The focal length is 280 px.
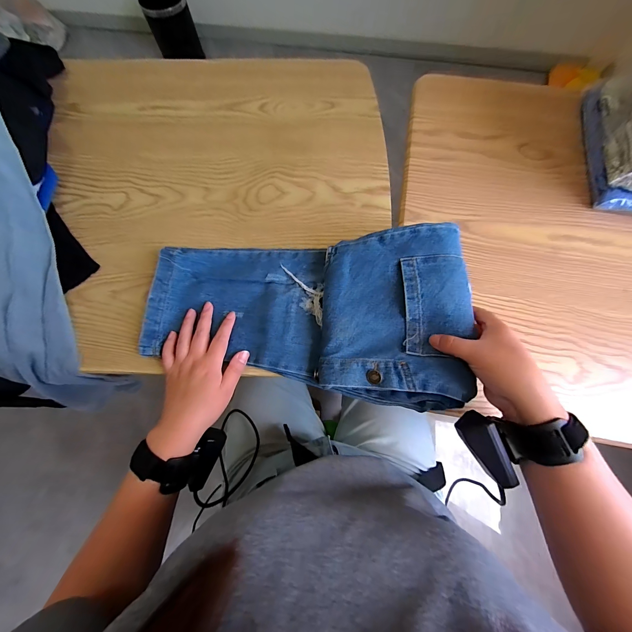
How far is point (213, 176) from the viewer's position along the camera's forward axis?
45.4cm

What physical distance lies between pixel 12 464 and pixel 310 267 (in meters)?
1.561

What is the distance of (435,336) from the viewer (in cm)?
31.6

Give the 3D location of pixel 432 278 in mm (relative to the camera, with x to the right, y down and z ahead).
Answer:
(136, -44, 323)

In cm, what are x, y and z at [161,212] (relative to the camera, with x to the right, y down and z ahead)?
(-24.1, -16.1, 43.1)

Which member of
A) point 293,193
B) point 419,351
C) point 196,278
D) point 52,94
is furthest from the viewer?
point 52,94

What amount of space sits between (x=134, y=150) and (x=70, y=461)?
1.072 meters

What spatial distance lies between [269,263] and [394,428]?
15.21 inches

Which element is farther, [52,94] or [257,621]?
[52,94]

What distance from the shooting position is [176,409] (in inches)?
12.52

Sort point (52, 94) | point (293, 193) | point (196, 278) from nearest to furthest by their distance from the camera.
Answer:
1. point (196, 278)
2. point (293, 193)
3. point (52, 94)

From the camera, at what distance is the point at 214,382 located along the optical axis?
0.328 metres

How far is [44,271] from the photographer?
0.384 meters

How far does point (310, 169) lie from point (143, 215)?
27.6cm

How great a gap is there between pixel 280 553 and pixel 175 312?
0.999ft

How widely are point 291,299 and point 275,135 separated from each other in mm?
306

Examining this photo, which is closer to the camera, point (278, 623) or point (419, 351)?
point (278, 623)

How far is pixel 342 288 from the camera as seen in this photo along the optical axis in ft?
1.144

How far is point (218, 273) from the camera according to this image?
39.7 cm

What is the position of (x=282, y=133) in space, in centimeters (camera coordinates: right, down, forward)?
(-5.9, -31.4, 47.5)

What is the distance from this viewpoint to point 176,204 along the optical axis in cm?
43.5

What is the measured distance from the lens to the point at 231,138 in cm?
46.9

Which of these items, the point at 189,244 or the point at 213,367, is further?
the point at 189,244
